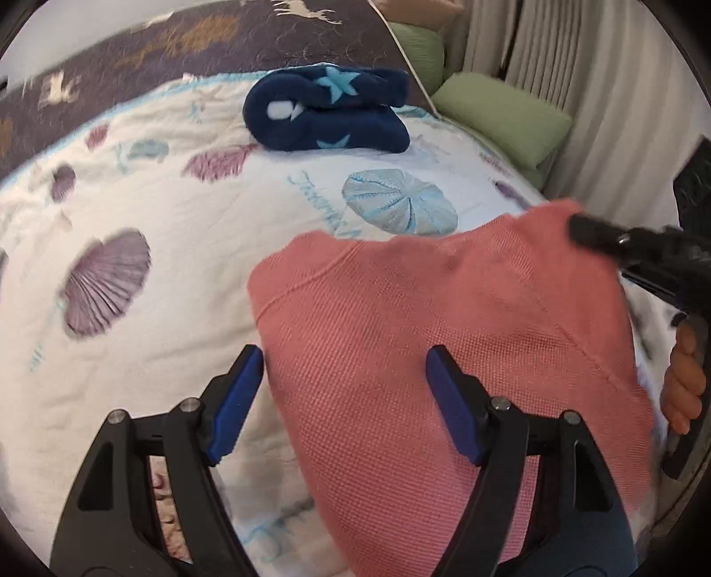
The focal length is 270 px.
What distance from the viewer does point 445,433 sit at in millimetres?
86

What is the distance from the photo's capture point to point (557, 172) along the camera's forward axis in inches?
30.74

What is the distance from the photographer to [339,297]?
0.120 metres

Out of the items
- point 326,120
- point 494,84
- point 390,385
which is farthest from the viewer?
point 494,84

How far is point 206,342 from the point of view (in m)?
0.132

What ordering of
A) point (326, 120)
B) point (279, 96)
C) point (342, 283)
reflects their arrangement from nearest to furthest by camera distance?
point (342, 283)
point (279, 96)
point (326, 120)

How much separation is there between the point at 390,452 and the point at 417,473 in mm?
13

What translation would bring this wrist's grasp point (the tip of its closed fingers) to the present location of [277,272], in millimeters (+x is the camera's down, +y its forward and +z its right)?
(-39, 2, -33)

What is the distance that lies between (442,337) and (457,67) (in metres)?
1.427

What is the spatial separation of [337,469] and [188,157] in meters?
0.361

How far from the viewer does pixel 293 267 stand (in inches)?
5.17

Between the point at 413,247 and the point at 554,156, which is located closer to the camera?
the point at 413,247

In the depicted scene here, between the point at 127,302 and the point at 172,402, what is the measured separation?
0.083 m

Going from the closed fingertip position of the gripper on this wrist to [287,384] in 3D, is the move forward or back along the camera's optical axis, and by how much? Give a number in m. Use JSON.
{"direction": "back", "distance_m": 0.028}

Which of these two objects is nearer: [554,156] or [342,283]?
[342,283]

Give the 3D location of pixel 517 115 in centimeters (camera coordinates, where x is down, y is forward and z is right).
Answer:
(-54.2, 63.7, 56.9)

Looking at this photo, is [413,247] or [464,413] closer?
[464,413]

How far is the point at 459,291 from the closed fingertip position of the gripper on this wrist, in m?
0.068

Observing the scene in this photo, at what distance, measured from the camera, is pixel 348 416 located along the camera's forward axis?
9.2 cm

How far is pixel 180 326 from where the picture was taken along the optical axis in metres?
0.137

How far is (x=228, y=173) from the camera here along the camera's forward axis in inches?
9.71

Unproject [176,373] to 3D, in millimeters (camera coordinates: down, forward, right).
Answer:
(49, 118, -88)

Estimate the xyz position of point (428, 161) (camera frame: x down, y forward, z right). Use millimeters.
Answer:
(-159, 327, 113)

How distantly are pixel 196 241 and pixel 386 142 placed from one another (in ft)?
0.802

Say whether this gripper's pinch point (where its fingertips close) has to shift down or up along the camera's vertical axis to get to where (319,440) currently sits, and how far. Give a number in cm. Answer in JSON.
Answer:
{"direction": "down", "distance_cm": 2.4}

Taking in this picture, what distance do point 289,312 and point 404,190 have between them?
181mm

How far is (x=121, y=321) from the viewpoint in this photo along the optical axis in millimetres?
132
